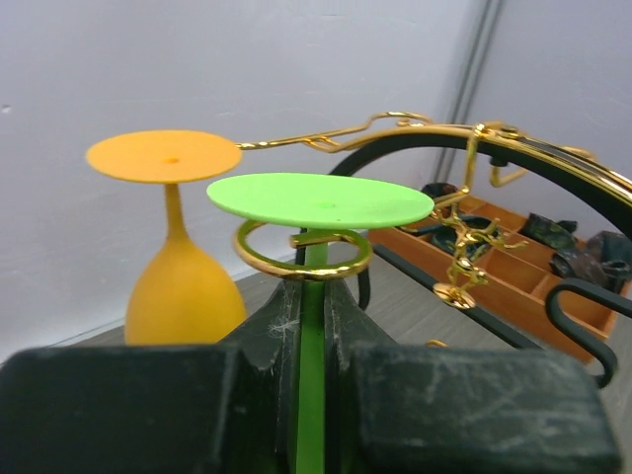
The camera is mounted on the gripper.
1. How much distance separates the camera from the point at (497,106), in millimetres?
713 millimeters
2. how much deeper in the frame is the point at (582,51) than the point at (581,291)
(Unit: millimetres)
444 millimeters
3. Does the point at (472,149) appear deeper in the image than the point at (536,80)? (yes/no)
no
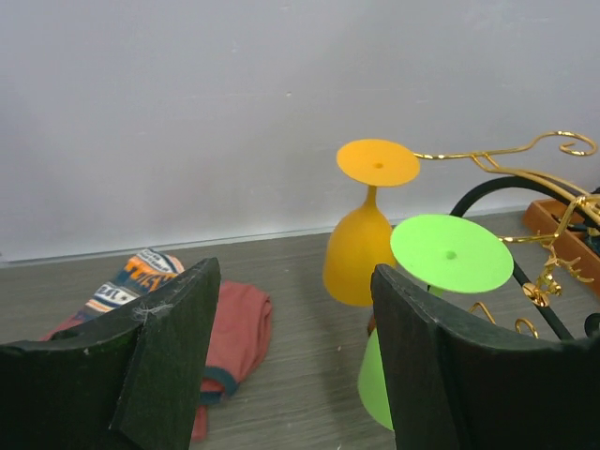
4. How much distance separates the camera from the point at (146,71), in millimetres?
424 millimeters
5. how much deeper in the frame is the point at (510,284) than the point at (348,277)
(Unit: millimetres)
174 millimeters
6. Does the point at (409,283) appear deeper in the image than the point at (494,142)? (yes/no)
no
